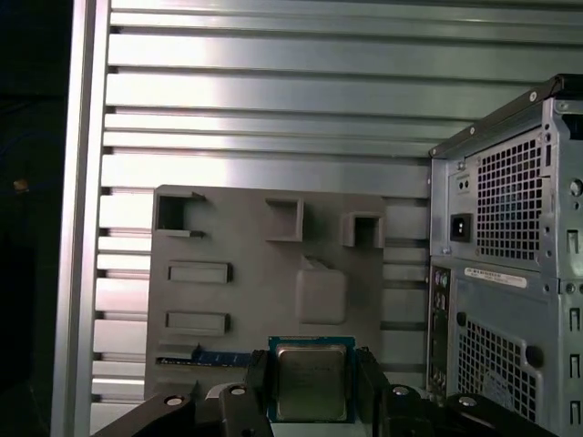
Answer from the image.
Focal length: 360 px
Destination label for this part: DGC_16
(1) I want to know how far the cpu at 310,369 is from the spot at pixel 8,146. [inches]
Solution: 57.7 inches
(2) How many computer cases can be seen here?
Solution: There is one computer case.
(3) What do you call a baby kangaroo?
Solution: A joey
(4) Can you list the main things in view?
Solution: Computer case, grey tray, processor chip, gripper, ridged metal surface
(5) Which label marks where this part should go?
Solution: The part should go to DGC_16.
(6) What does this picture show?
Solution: A black gripper holds a processor chip above a ridged metal surface, with a grey moulded tray and a computer case nearby.
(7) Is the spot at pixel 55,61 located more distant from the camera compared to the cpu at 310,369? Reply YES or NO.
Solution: YES.
